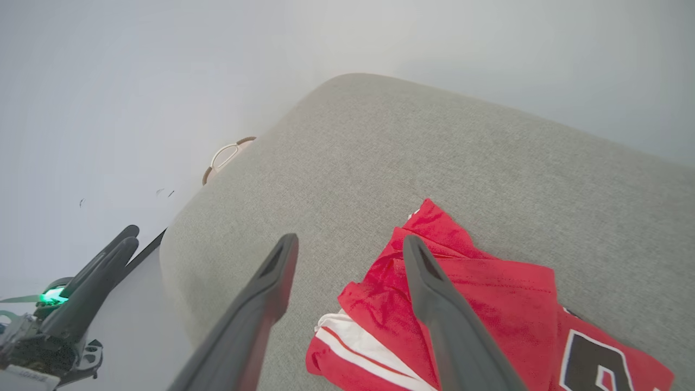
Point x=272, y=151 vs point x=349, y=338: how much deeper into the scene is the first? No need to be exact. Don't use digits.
twenty-four centimetres
